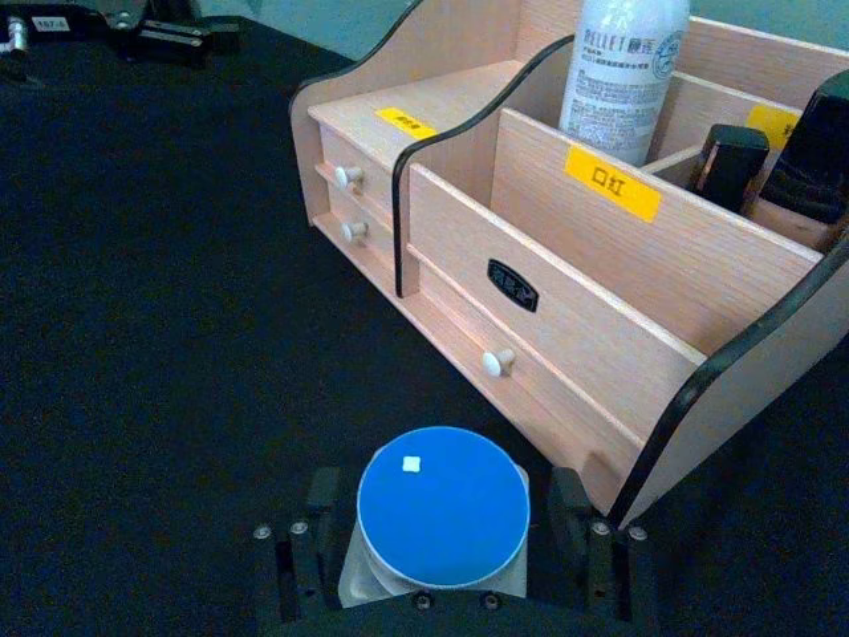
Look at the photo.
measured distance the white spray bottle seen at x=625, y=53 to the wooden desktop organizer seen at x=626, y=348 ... 12.3 cm.
